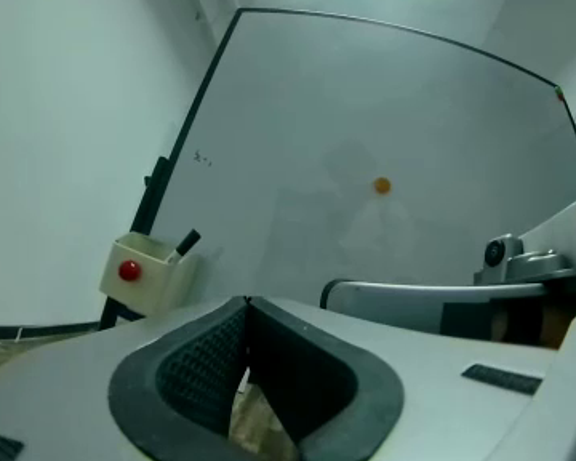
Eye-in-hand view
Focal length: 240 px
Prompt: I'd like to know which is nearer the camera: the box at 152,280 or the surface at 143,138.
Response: box at 152,280

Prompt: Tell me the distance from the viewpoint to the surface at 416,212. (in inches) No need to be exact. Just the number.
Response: 19

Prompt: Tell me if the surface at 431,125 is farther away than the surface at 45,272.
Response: nope

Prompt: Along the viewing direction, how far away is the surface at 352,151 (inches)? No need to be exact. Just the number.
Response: 19

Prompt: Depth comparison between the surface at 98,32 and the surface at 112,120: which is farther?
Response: surface at 112,120

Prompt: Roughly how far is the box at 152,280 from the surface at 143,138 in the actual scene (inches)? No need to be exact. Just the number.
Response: 83

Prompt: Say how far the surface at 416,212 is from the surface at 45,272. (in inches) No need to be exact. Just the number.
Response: 87

